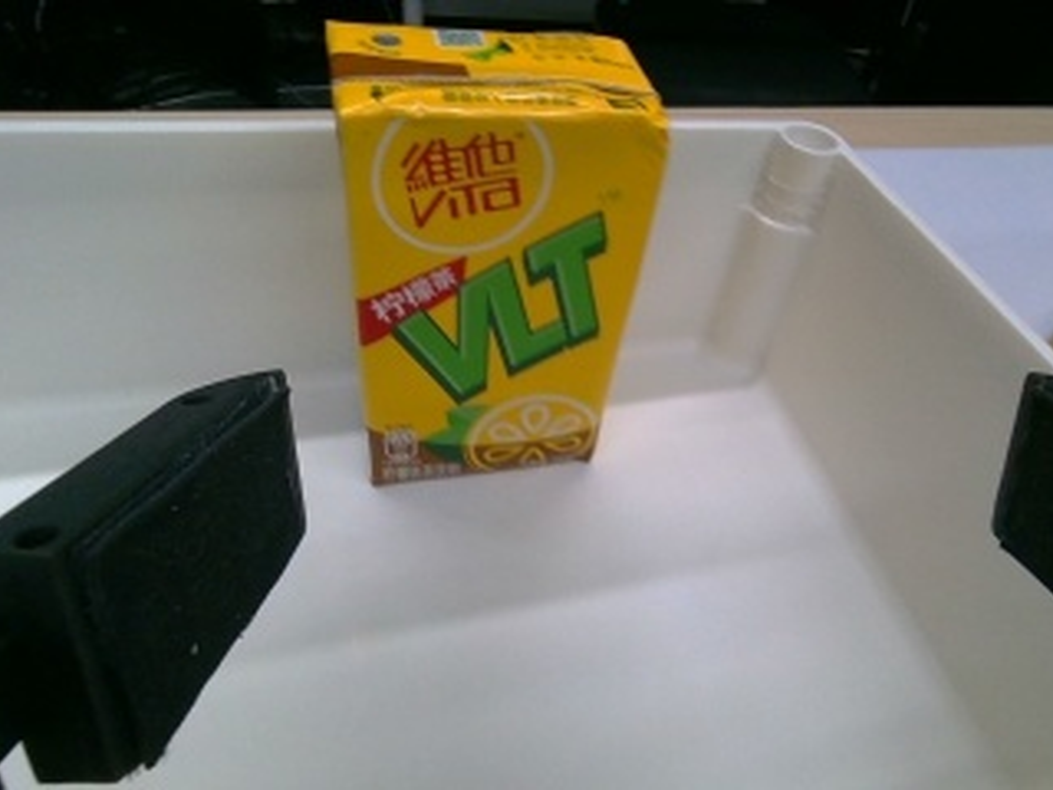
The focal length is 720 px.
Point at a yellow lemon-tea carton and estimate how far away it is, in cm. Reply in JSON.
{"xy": [491, 248], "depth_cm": 14.9}
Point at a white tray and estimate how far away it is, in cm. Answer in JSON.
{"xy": [70, 248], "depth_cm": 16.9}
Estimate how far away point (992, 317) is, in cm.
15.7
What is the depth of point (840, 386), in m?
0.207
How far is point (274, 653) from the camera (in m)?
0.163
